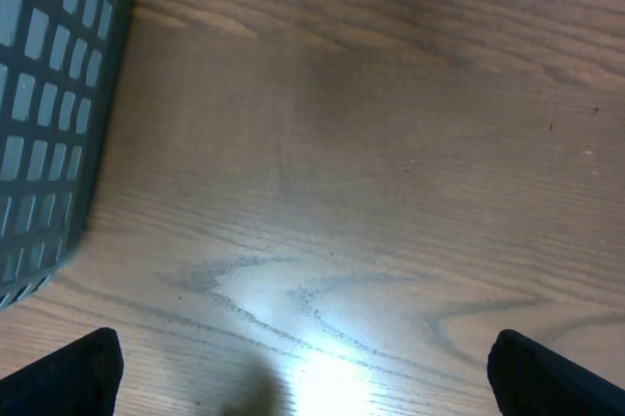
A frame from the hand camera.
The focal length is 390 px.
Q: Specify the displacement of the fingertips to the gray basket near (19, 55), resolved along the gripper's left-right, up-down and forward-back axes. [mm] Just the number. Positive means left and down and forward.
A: (154, -59, 156)
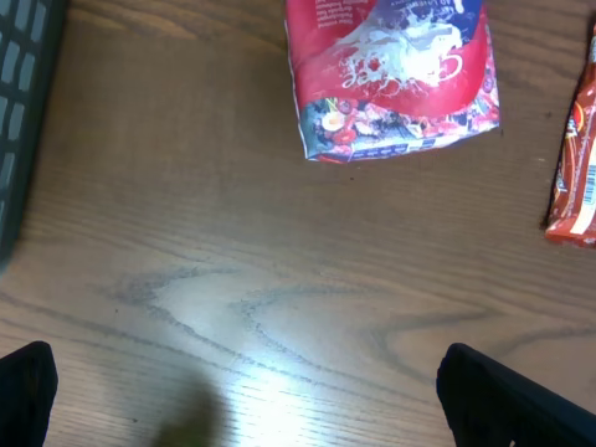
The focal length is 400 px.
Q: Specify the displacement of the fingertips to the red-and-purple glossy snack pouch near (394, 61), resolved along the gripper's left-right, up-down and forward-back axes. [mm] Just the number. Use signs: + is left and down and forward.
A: (-99, -52, 212)
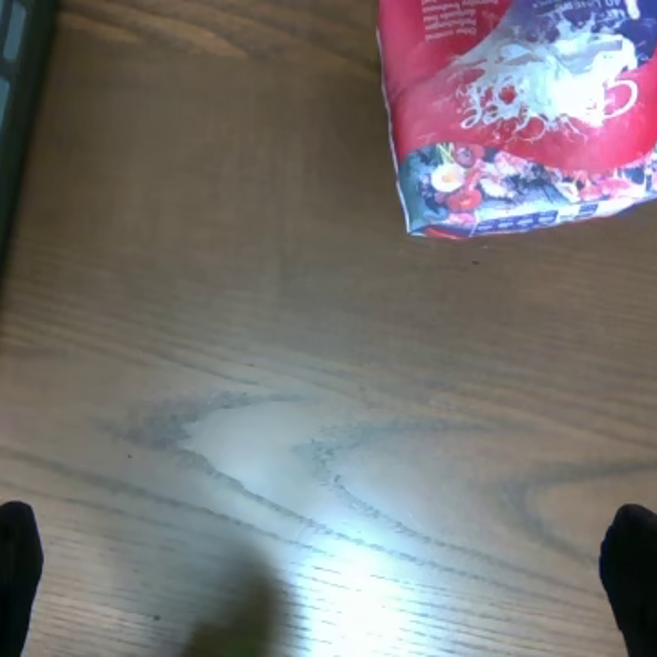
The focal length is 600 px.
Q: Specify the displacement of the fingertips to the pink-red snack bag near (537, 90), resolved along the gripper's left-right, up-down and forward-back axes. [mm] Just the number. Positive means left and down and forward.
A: (-99, -52, 212)
